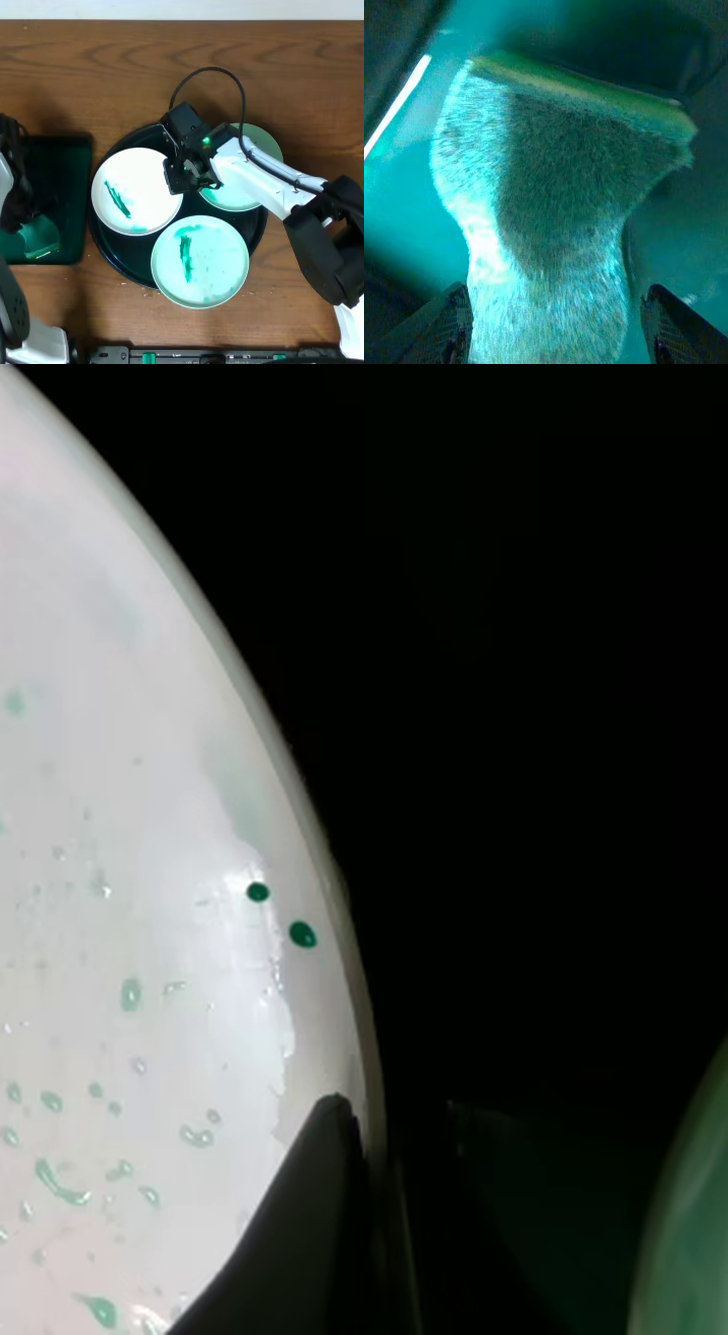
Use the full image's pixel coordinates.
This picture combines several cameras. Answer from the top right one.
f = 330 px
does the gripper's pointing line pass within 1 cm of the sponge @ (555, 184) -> no
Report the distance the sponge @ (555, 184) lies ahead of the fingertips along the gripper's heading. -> 2.2 cm
